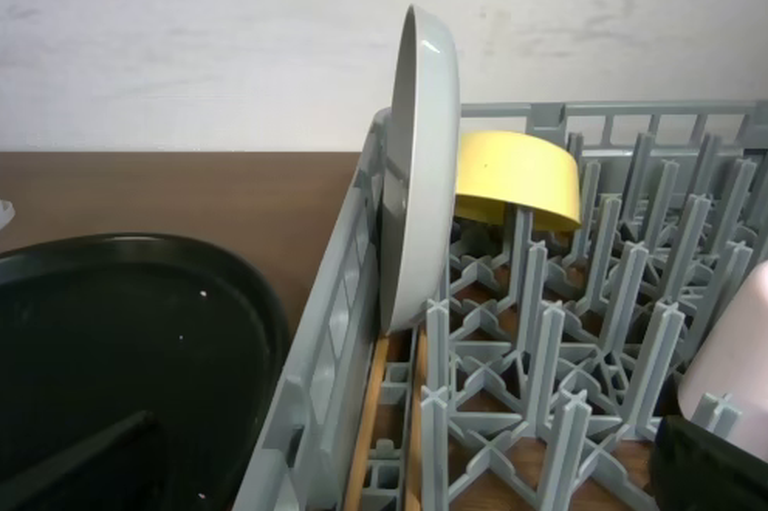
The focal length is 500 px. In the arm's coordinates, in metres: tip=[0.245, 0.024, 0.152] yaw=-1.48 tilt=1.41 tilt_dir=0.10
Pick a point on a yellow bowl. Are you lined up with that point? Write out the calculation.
Yellow bowl: pixel (516, 171)
Going straight down, the gripper lands: below the picture
Offset right in the picture ≈ 0.061 m
Offset up in the picture ≈ 0.219 m
Picture right, in the arm's axes = (cos(yaw), sin(yaw)) = (cos(-1.48), sin(-1.48)) = (0.091, -0.996)
Picture up, in the arm's axes = (-sin(yaw), cos(yaw)) = (0.996, 0.091)
Move = offset right × picture right + offset up × picture up = 0.061 × (0.091, -0.996) + 0.219 × (0.996, 0.091) = (0.224, -0.041) m
Target = tip + move = (0.245, 0.024) + (0.224, -0.041) = (0.469, -0.017) m
Distance to move = √(0.224² + (-0.041)²) = 0.228 m
Lined up (within 0.02 m)? 0.228 ≥ 0.02, so no
